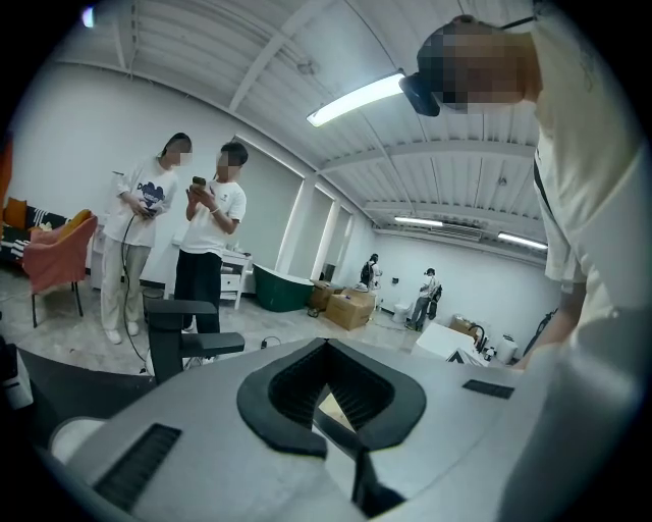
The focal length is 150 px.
### I want to know how far the spot at (343,167) is from the camera. A rough figure will do.
It's roughly 2.5 meters from the lens.

### I need to know if the spot at (283,308) is closer than 5 meters to the camera. (Y/N)
Y

### How far into the scene is the spot at (242,305), counting from the camera? A rough figure will do.
Somewhere near 2.2 meters.

### So how far away from us is the spot at (347,230) in this picture? A rough figure will do.
It's 4.5 meters away.

### the depth at the spot at (388,133)? A rough figure will do.
It's about 1.6 meters away.

### Can you tell how far the spot at (269,122) is from the camera? A rough figure will do.
I'd say 1.9 meters.

